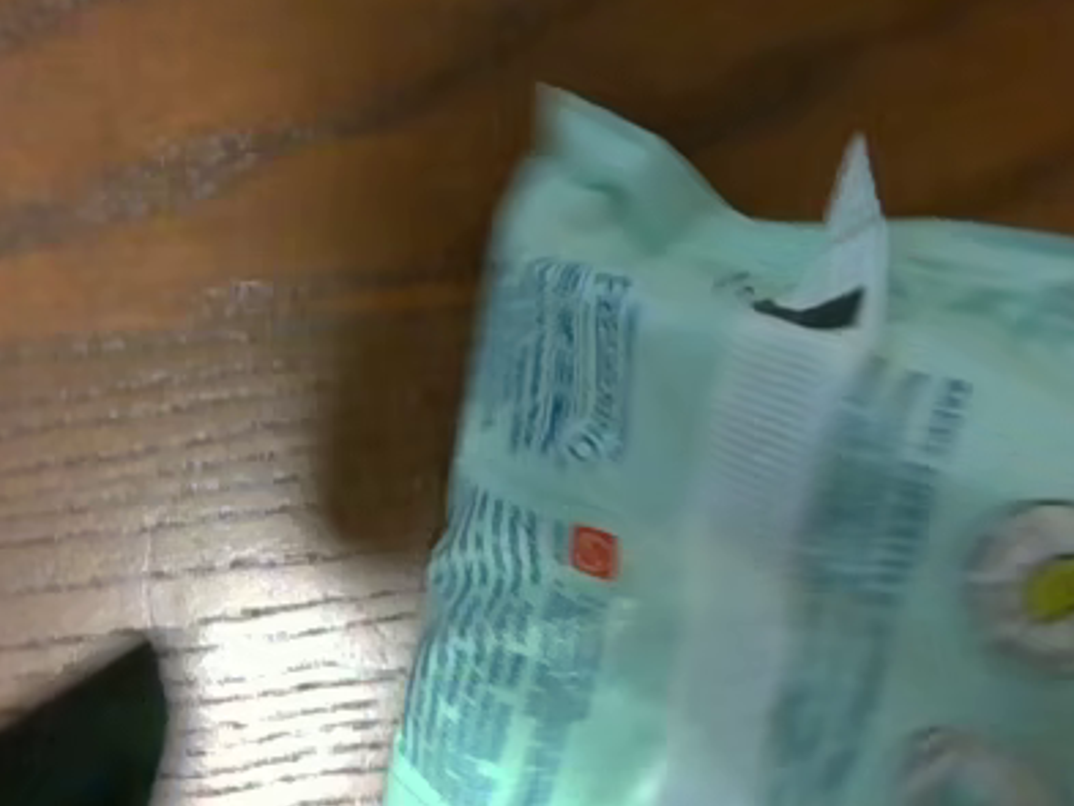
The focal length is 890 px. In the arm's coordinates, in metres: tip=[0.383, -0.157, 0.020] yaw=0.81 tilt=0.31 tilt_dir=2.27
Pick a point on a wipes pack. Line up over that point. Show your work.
Wipes pack: at (916, 689)
Going straight down, the gripper lands at: (569, 706)
Gap right in the picture ≈ 0.029 m
Gap up in the picture ≈ 0.010 m
Picture right, in the arm's axes = (cos(yaw), sin(yaw)) = (cos(0.81), sin(0.81)) = (0.689, 0.724)
Picture up, in the arm's axes = (-sin(yaw), cos(yaw)) = (-0.724, 0.689)
Move = gap right × picture right + gap up × picture up = 0.029 × (0.689, 0.724) + 0.010 × (-0.724, 0.689) = (0.013, 0.028) m
Target = tip + move = (0.383, -0.157) + (0.013, 0.028) = (0.396, -0.129) m
Distance to move = √(0.013² + 0.028²) = 0.031 m
Lined up before the move (within 0.02 m)? 0.031 ≥ 0.02, so no
